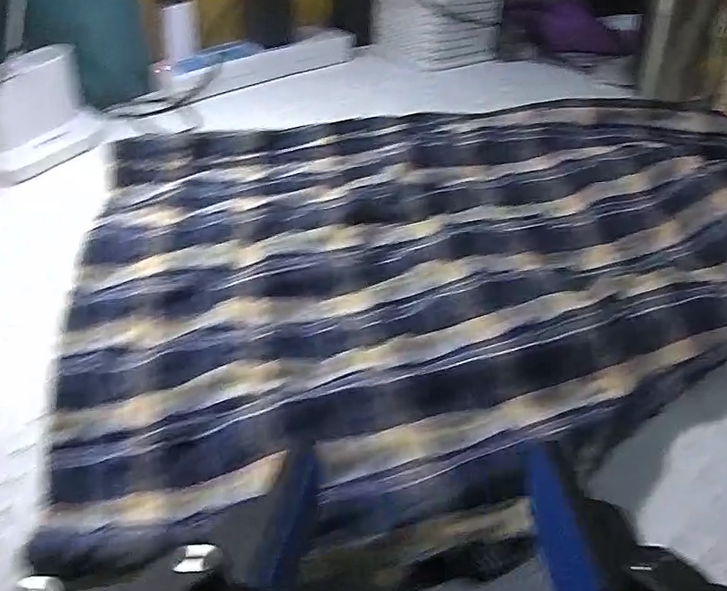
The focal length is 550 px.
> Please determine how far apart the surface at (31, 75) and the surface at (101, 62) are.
0.074 m
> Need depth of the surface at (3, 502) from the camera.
0.180 m
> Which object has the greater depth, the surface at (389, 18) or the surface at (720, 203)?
the surface at (389, 18)
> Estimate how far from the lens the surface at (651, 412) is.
0.215 m
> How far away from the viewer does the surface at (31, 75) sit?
0.357 m
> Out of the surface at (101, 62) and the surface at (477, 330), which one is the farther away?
the surface at (101, 62)
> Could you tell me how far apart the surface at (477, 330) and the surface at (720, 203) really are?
0.194 m
